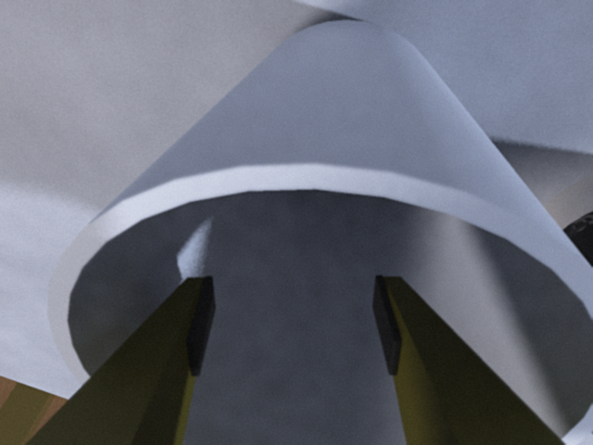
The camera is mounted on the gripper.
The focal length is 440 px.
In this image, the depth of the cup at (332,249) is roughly 14.0 cm.
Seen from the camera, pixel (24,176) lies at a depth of 17.5 cm.
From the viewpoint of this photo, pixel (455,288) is 10.8 cm away.
